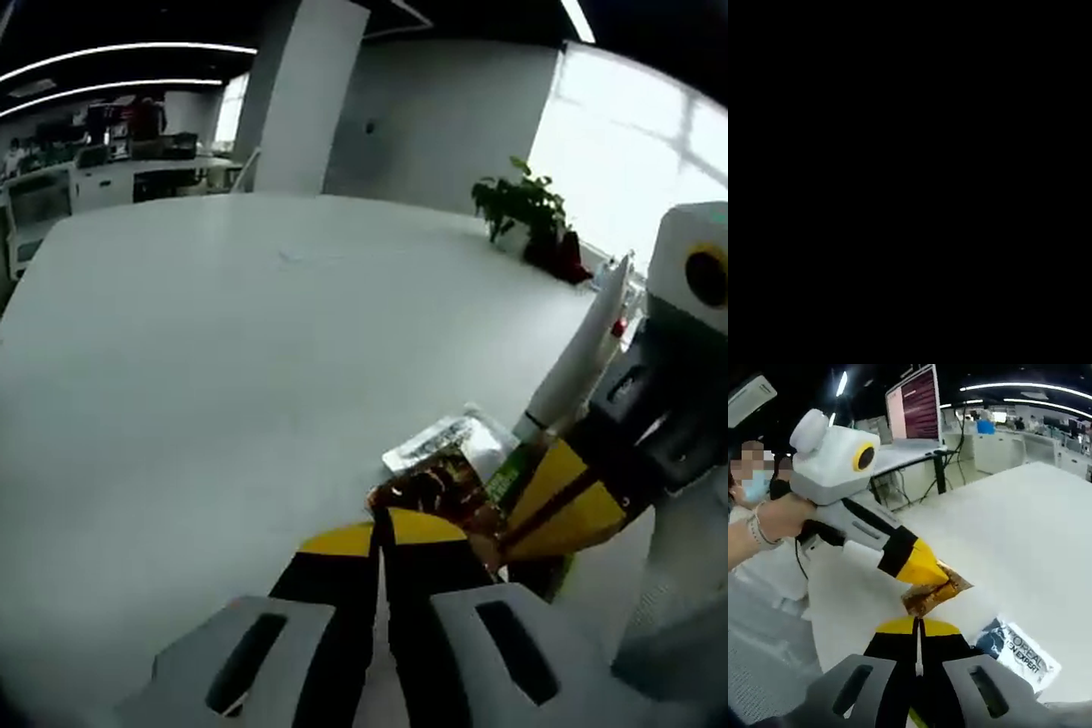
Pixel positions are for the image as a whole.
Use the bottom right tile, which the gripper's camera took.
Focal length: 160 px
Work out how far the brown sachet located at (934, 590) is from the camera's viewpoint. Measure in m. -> 0.155 metres.
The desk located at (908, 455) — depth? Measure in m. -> 0.344 metres.
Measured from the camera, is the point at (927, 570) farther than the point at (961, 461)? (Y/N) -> N.
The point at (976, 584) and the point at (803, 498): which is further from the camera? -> The point at (976, 584).
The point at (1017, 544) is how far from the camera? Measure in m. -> 0.234 metres.
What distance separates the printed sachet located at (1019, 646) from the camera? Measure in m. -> 0.119 metres.
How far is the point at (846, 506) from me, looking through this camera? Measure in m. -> 0.136 metres.
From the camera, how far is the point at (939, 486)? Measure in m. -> 0.585 metres.
